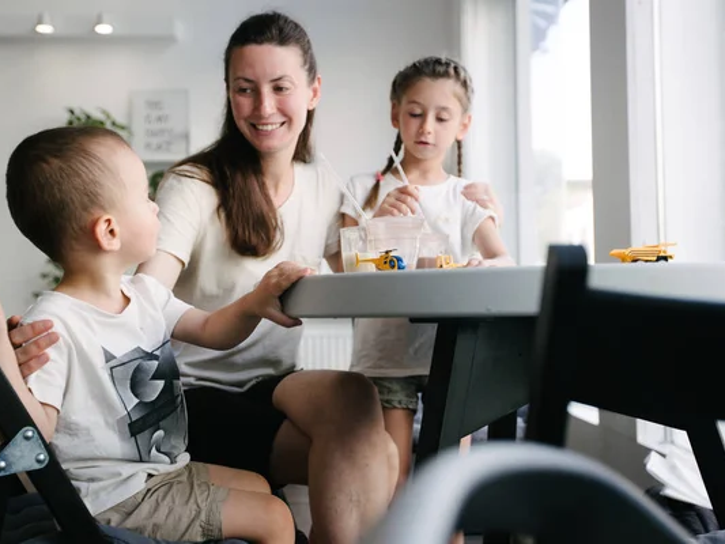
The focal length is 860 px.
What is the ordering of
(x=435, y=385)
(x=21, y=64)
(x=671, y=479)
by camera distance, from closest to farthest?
(x=435, y=385) < (x=671, y=479) < (x=21, y=64)

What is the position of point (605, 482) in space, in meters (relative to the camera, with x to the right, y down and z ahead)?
(0.08, 0.07, 0.28)

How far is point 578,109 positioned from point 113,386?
2274mm

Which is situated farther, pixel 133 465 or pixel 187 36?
pixel 187 36

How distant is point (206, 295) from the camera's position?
5.33ft

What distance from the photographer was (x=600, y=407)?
15.3 inches

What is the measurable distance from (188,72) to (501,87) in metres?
1.95

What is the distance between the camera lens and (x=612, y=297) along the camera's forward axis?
37 centimetres

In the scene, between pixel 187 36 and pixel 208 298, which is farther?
pixel 187 36

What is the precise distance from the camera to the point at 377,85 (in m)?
5.17

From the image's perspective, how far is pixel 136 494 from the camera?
41.9 inches

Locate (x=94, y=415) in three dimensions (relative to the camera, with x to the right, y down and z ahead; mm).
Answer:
(-341, 183, 1085)

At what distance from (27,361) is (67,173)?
29 centimetres

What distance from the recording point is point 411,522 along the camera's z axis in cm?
23

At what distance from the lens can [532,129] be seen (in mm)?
3993

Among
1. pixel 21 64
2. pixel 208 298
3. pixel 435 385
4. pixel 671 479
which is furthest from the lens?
pixel 21 64

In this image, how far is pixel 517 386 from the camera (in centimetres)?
112

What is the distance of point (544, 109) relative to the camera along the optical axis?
12.1ft

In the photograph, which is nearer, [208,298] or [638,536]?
[638,536]

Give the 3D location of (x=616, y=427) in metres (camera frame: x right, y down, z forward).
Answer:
(0.76, 0.46, 2.55)

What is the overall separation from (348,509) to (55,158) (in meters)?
0.63

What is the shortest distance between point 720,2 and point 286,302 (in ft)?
5.46

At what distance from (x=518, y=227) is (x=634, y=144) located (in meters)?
1.90
